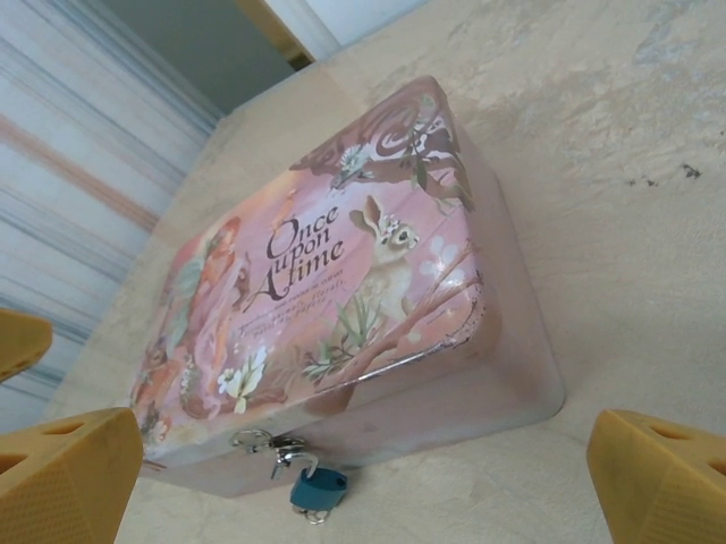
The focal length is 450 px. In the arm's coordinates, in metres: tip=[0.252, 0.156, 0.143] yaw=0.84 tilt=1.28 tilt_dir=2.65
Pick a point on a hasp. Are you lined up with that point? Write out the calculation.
Hasp: at (262, 442)
Going straight down, the gripper lands at: (578, 541)
Gap right in the image ≈ -0.103 m
Gap up in the image ≈ 0.040 m
Image right, in the arm's axes = (cos(yaw), sin(yaw)) = (cos(0.84), sin(0.84)) = (0.667, 0.745)
Image up, in the arm's axes = (-sin(yaw), cos(yaw)) = (-0.745, 0.667)
Move = gap right × image right + gap up × image up = -0.103 × (0.667, 0.745) + 0.040 × (-0.745, 0.667) = (-0.099, -0.050) m
New position = tip + move = (0.252, 0.156) + (-0.099, -0.050) = (0.153, 0.106) m
Distance to move = √((-0.099)² + (-0.050)²) = 0.111 m
Lined up (within 0.02 m)? 0.111 ≥ 0.02, so no
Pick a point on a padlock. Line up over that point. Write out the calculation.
Padlock: at (318, 487)
Going straight down, the gripper lands at: (578, 541)
Gap right in the image ≈ -0.112 m
Gap up in the image ≈ 0.033 m
Image right, in the arm's axes = (cos(yaw), sin(yaw)) = (cos(0.84), sin(0.84)) = (0.667, 0.745)
Image up, in the arm's axes = (-sin(yaw), cos(yaw)) = (-0.745, 0.667)
Move = gap right × image right + gap up × image up = -0.112 × (0.667, 0.745) + 0.033 × (-0.745, 0.667) = (-0.099, -0.061) m
New position = tip + move = (0.252, 0.156) + (-0.099, -0.061) = (0.153, 0.095) m
Distance to move = √((-0.099)² + (-0.061)²) = 0.116 m
Lined up already (within 0.02 m)? 0.116 ≥ 0.02, so no
